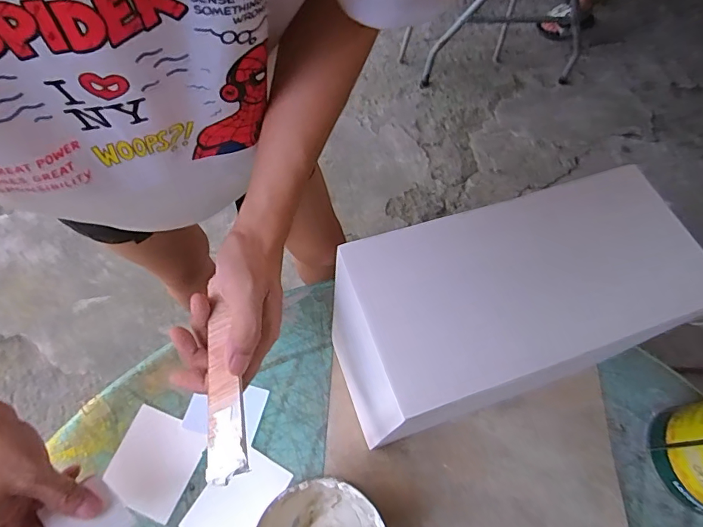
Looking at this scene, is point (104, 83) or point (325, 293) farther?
point (325, 293)

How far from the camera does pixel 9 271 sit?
1.220 m

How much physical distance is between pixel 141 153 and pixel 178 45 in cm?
10.4

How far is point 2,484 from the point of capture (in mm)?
307

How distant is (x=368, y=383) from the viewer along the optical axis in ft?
1.139

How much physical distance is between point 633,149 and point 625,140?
46 millimetres

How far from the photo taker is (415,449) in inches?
17.86

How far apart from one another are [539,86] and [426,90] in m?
0.413

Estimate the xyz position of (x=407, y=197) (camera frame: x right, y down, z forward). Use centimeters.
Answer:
(17.7, -21.0, 142.7)

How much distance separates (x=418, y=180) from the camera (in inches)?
57.53

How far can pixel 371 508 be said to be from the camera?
13.21 inches

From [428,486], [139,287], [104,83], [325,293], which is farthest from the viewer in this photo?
[139,287]

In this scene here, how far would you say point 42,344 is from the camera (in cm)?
114.0

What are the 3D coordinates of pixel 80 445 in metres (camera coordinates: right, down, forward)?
(-0.261, 0.175, 0.434)

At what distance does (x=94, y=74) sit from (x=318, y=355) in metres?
0.330

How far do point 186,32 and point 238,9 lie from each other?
34mm

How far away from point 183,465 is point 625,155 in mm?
1667

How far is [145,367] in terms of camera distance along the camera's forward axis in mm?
473

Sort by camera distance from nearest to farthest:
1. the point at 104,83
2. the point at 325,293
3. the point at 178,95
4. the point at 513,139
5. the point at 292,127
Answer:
the point at 104,83 → the point at 178,95 → the point at 292,127 → the point at 325,293 → the point at 513,139

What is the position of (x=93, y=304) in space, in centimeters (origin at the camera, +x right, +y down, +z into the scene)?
(-68.0, 10.9, 119.0)

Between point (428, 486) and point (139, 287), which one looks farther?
point (139, 287)

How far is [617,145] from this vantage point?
157.7 centimetres

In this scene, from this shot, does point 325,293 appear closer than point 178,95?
No
